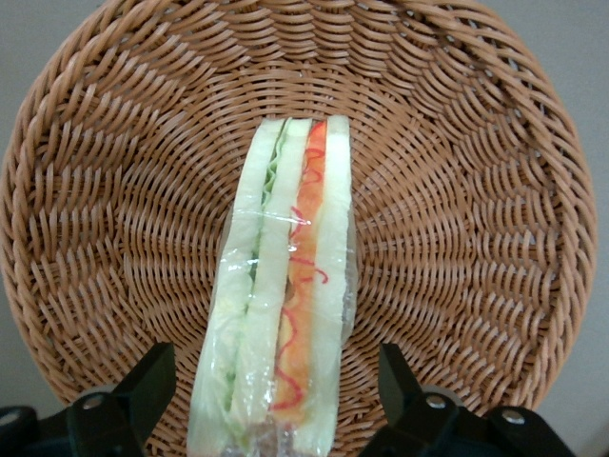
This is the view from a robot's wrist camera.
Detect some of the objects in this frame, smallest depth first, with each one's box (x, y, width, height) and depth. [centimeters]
- wrapped sandwich: [187, 116, 168, 341], 12.2 cm
- brown wicker basket: [0, 0, 596, 455], 21.4 cm

